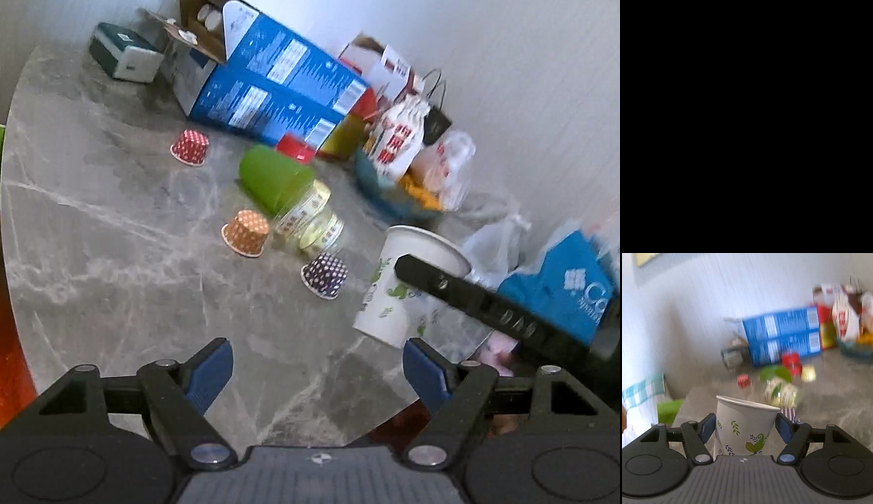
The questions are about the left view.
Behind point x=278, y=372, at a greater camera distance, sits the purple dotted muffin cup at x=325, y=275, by 4.4 in.
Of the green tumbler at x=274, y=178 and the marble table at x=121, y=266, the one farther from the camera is the green tumbler.
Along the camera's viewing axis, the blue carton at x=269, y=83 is 22.9 in out.
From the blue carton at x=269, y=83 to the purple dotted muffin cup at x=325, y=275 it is 14.7 in.
